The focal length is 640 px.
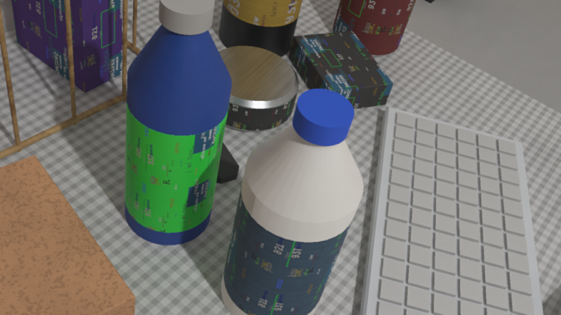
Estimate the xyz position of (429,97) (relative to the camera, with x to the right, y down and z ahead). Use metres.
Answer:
(0.149, -0.060, 0.638)

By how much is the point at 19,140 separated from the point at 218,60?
0.200m

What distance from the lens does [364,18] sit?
637mm

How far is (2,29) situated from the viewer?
0.414 metres

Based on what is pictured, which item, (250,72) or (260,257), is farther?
(250,72)

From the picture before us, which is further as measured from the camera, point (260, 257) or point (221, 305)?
point (221, 305)

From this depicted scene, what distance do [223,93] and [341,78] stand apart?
0.228 metres

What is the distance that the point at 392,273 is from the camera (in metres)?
0.454

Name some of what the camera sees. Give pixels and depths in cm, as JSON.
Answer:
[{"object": "box", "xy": [340, 67], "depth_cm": 59.9}, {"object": "can", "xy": [258, 89], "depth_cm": 54.3}, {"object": "bottle", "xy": [175, 125], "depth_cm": 37.5}]

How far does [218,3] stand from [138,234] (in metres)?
0.323

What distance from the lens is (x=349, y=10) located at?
2.111 ft

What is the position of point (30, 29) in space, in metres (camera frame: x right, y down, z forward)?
(-0.216, -0.111, 0.554)

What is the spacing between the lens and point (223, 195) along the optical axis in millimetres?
499

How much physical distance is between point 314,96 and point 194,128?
0.279 ft

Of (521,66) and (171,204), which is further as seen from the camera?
(521,66)

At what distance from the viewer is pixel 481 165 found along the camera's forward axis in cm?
55.4

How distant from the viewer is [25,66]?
56.2cm

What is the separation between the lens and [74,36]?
51.8cm
